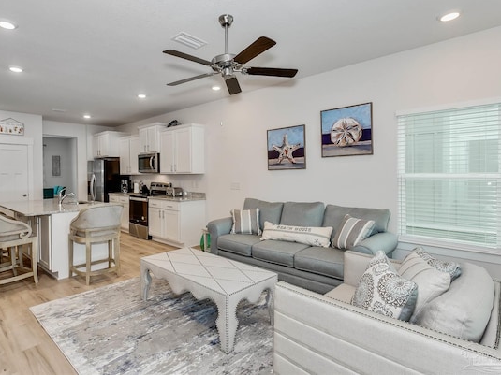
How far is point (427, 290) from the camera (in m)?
1.466
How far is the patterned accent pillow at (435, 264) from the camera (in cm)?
168.4
